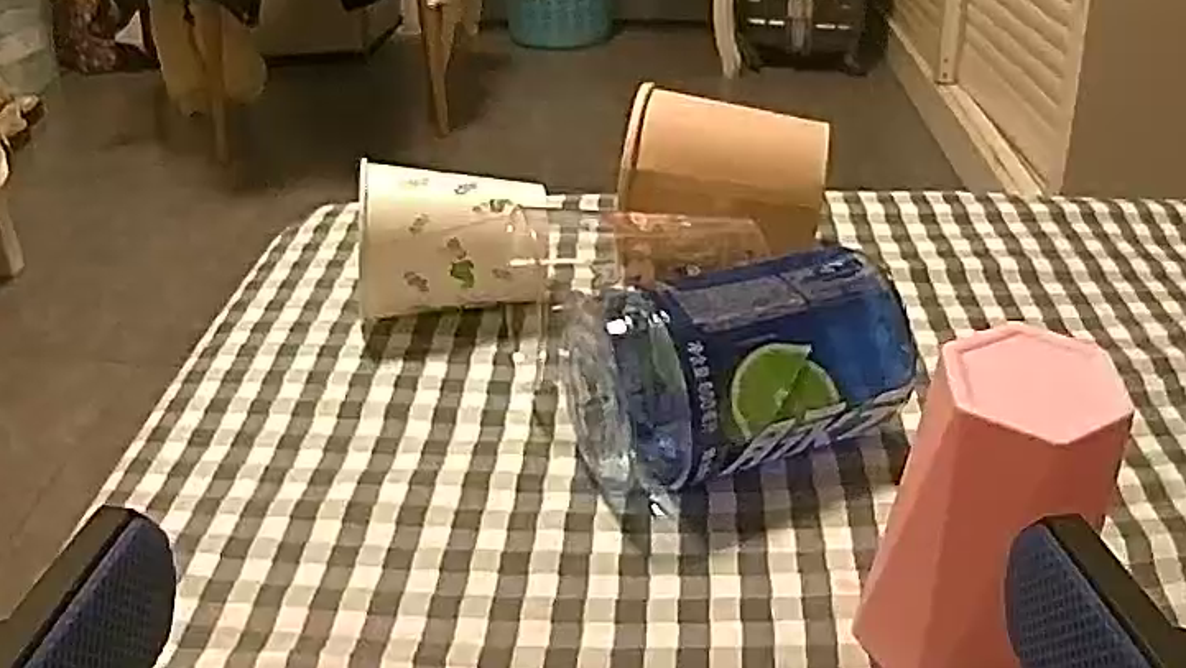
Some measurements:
<question>If this were one lens of a stereo pair, which would show the larger disparity between left and right images: the pink hexagonal cup near (1022, 430) or the blue bottle near (757, 364)?</question>
<answer>the pink hexagonal cup</answer>
<question>To push the white paper cup near (438, 237) toward the blue bottle near (757, 364), should I put my hand on the left or right side of the white paper cup near (438, 237), as seen from the camera?</question>
<answer>left</answer>
<question>Does nudging the blue bottle near (757, 364) on its right side, as the camera sees it, move it farther or closer, relative to the white paper cup near (438, 237)?</question>
<answer>closer</answer>
<question>For an observer way out past the blue bottle near (757, 364) and the pink hexagonal cup near (1022, 430), facing the camera, which would be the background object, the pink hexagonal cup near (1022, 430) or the blue bottle near (757, 364)?</question>
<answer>the pink hexagonal cup</answer>
